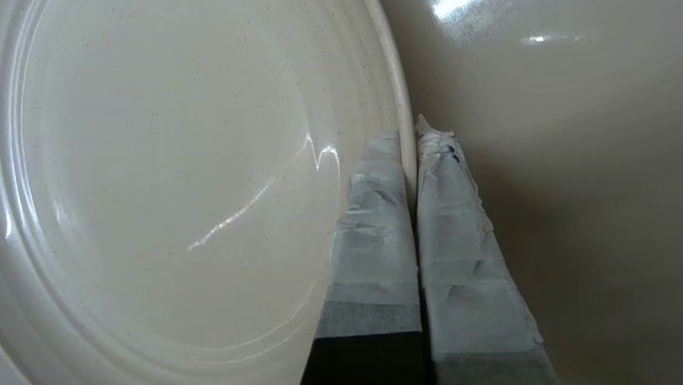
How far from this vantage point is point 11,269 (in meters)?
0.213

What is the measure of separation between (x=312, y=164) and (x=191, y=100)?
5.2 centimetres

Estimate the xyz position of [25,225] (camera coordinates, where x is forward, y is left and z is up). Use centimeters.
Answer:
(21.2, 13.3, -1.4)

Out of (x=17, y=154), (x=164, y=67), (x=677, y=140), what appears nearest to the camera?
(x=677, y=140)

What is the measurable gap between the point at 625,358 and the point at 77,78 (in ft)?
0.705

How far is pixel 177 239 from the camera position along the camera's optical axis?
0.638ft

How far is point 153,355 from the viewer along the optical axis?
20.9 centimetres

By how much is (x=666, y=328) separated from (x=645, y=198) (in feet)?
0.126

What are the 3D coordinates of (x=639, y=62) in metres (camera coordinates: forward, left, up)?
(0.122, -0.079, 0.034)

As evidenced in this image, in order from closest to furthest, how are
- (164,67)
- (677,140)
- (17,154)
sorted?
(677,140) < (164,67) < (17,154)

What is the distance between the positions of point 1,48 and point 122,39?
5.4cm

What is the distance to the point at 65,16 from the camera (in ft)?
0.617

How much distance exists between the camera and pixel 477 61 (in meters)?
0.137

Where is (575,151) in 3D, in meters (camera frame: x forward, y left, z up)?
(0.133, -0.066, 0.011)

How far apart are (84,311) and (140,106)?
9.4 cm

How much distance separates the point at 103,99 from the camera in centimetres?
19.2

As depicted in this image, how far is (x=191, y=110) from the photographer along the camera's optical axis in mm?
180

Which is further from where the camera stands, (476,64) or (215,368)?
(215,368)

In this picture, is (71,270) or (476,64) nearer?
(476,64)

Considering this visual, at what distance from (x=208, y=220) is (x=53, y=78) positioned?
0.085m

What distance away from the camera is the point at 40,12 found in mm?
190

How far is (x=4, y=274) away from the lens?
0.697 ft

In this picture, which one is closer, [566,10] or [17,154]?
[566,10]
